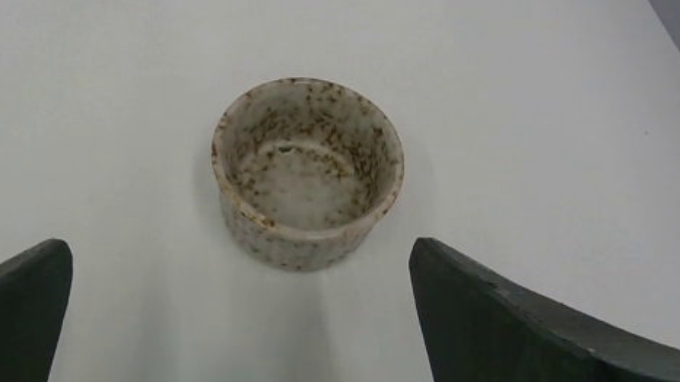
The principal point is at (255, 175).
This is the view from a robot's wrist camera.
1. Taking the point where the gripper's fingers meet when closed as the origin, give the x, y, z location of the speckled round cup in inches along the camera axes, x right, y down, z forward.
(1.0, -1.1, 4.0)
